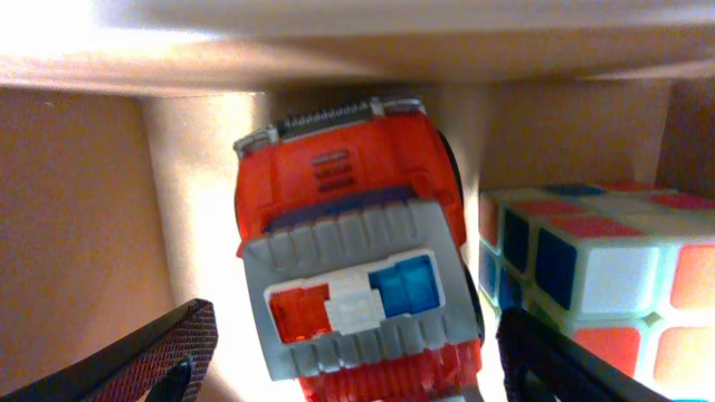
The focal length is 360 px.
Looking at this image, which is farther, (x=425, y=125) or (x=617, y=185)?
(x=617, y=185)

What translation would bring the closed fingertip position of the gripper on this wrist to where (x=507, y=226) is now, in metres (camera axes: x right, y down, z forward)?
(0.046, -0.027, 0.013)

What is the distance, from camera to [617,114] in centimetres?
12.6

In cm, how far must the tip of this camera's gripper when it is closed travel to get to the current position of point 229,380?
8.6

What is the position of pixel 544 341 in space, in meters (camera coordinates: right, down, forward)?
(0.039, 0.029, 0.073)

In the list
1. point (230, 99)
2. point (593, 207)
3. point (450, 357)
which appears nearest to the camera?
point (450, 357)

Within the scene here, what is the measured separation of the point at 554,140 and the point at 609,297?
0.07m

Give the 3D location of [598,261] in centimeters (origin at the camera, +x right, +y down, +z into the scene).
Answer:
(5.1, 1.3, 7.5)

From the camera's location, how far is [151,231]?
0.428ft

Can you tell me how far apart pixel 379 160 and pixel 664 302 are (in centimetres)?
6.9

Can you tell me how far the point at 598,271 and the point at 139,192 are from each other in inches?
5.39

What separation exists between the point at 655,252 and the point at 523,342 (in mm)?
33

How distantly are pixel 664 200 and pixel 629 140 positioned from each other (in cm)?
3.2

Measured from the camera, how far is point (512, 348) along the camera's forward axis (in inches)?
3.41

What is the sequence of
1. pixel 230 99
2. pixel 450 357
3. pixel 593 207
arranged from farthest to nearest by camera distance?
pixel 230 99 > pixel 593 207 > pixel 450 357

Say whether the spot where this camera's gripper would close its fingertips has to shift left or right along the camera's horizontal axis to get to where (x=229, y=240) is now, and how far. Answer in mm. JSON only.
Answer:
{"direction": "left", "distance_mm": 47}

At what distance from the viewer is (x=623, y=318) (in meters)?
0.08

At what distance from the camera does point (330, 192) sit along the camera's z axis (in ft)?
0.27

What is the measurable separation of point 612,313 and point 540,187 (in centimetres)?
6.1

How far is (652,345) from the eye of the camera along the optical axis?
79 mm

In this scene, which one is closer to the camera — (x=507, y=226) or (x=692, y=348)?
(x=692, y=348)

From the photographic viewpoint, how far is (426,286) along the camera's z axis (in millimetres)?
66

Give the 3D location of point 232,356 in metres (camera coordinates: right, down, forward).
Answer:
(-0.050, 0.065, 0.148)

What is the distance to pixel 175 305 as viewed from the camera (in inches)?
5.63

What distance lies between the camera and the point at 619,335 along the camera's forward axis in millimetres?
79

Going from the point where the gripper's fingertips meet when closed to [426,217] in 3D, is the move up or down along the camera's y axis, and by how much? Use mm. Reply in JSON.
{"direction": "up", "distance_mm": 32}

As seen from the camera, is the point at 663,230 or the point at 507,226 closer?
the point at 663,230
